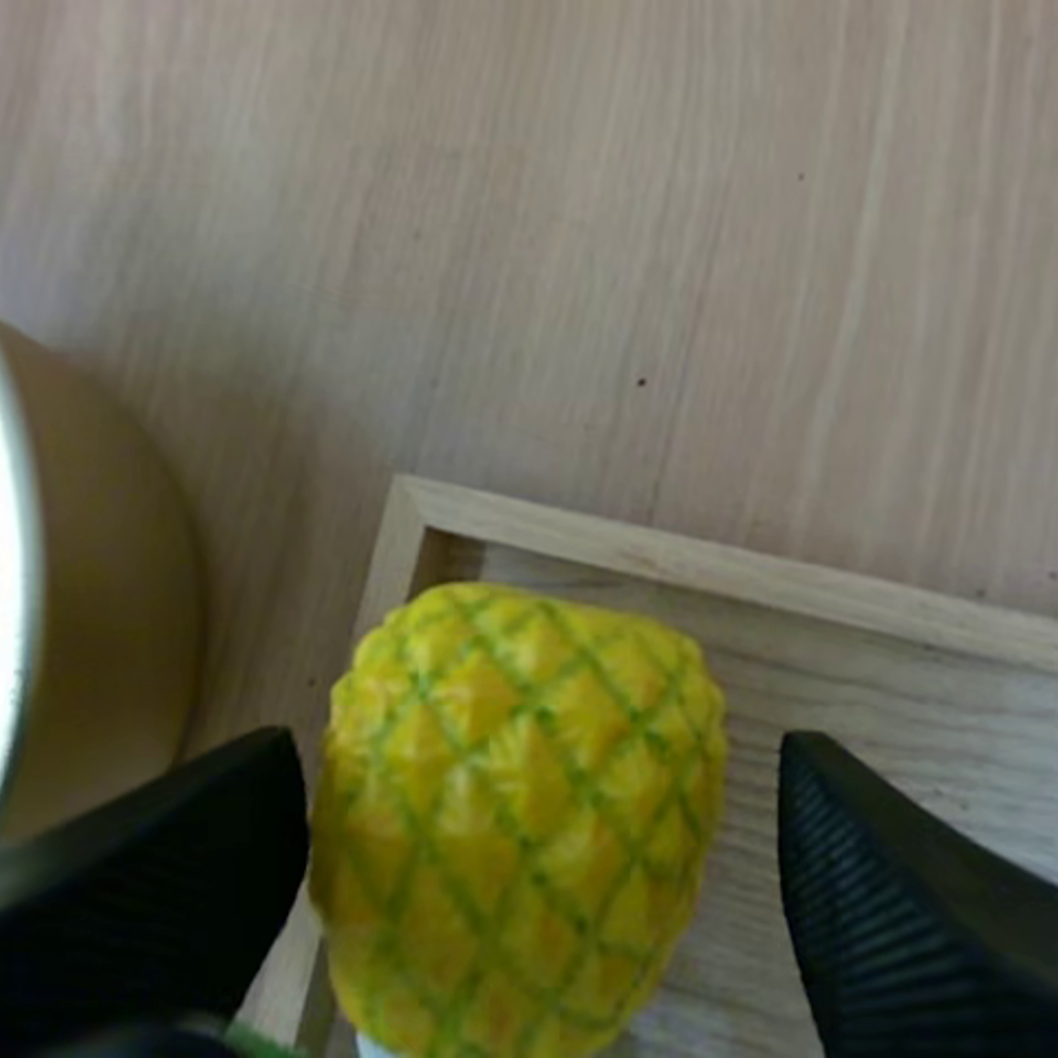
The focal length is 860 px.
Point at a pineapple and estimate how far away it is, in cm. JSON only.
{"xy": [516, 796], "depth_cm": 10.1}
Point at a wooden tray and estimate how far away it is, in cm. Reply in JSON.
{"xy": [807, 591], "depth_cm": 14.2}
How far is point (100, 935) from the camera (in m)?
0.075
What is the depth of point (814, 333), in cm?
17.1
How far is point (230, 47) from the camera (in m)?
0.195
